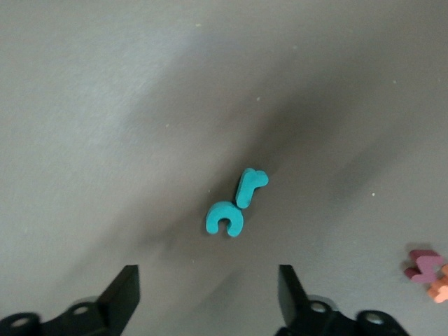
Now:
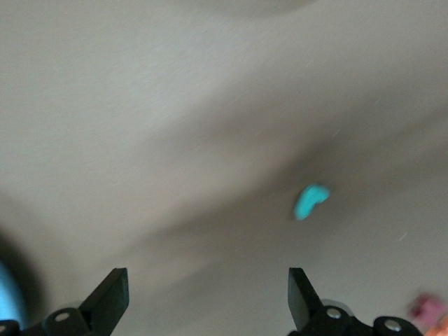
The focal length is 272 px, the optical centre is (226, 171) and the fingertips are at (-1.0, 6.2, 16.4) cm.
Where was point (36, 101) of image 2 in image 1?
out of view
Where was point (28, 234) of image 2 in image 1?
out of view
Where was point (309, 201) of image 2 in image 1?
[249, 187]
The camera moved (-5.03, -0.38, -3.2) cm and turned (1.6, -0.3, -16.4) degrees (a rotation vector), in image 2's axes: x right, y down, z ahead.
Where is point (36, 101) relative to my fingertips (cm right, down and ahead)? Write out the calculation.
In image 1: out of view, so can't triangulate
Depth ≈ 19.1 cm
Right of the camera ≈ -13.5 cm
Down from the camera ≈ -5.0 cm
From the fingertips = (right, down, depth) − fingertips = (-13.5, -5.0, 19.1) − (-1.0, 6.2, 16.4) = (-12.5, -11.2, 2.7) cm
Between the fingers? no
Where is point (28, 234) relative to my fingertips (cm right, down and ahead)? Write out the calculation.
In image 1: out of view, so can't triangulate
Depth ≈ 21.7 cm
Right of the camera ≈ -16.0 cm
Down from the camera ≈ 5.2 cm
From the fingertips = (right, down, depth) − fingertips = (-16.0, 5.2, 21.7) − (-1.0, 6.2, 16.4) = (-15.0, -1.0, 5.3) cm
Between the fingers? no
